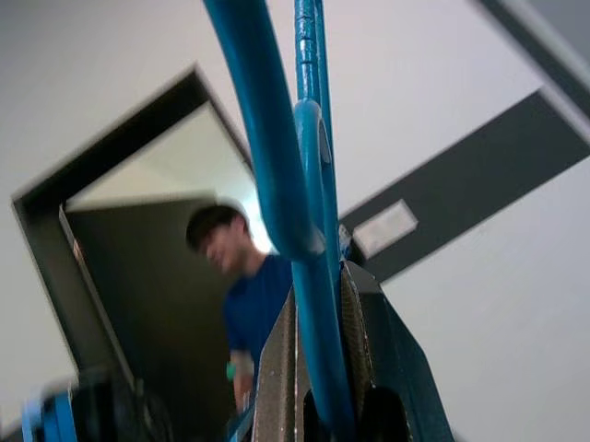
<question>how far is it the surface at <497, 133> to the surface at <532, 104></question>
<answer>About 0.122 metres, straight-line.</answer>
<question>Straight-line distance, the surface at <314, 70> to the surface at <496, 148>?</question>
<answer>About 1.046 metres.</answer>
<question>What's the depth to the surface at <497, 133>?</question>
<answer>Maybe 1.006 metres.</answer>
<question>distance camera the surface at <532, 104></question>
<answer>Approximately 1.003 metres.</answer>
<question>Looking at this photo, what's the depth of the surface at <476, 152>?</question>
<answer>Roughly 1.009 metres.</answer>
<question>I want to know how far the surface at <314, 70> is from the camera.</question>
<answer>Depth: 0.112 metres.</answer>
